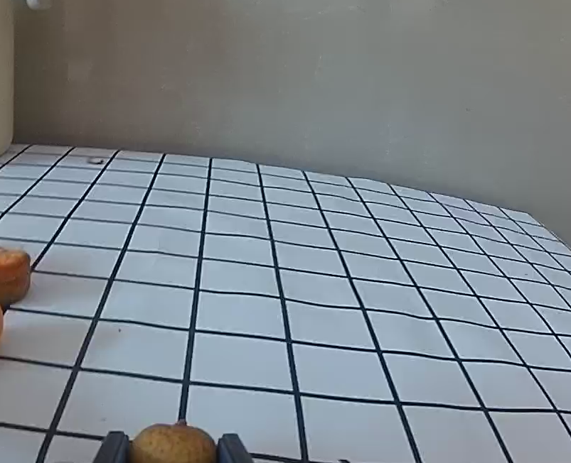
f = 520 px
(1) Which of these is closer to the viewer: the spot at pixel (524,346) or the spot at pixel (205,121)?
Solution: spot at pixel (524,346)
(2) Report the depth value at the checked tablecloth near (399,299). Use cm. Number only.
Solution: 32.5
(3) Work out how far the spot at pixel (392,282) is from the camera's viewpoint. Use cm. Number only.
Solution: 34.6
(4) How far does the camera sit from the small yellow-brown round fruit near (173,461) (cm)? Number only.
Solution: 12.3
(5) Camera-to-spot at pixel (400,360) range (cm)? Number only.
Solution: 26.1
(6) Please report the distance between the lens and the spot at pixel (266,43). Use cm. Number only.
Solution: 52.9
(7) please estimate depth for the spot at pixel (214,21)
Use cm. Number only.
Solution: 51.5
